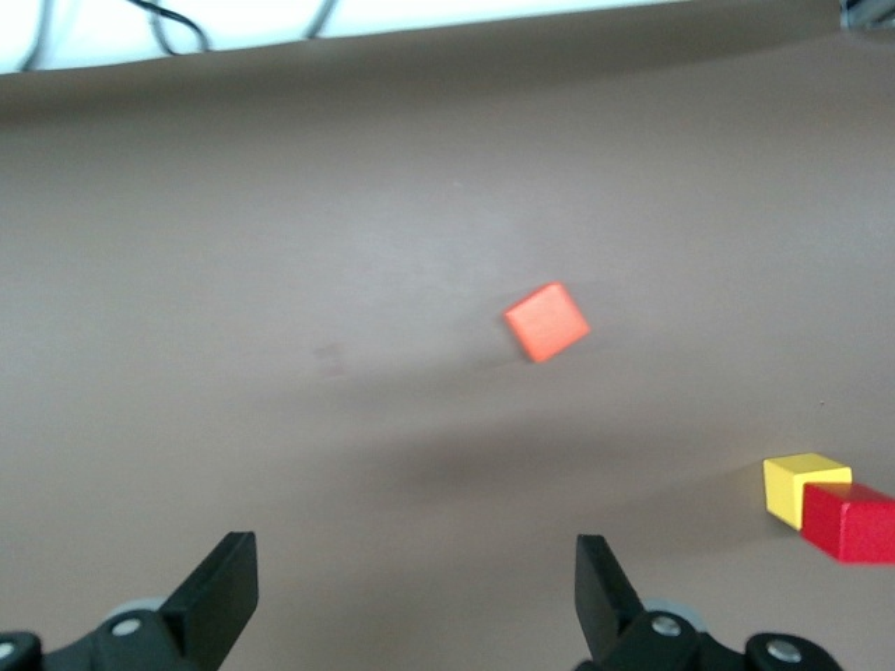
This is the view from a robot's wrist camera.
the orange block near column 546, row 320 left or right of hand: right
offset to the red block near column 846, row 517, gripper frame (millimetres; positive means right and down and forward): (309, 93, 236)
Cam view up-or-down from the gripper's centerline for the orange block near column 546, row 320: up
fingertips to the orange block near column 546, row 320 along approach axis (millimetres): 283
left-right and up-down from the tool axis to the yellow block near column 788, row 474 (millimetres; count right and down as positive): (304, 81)
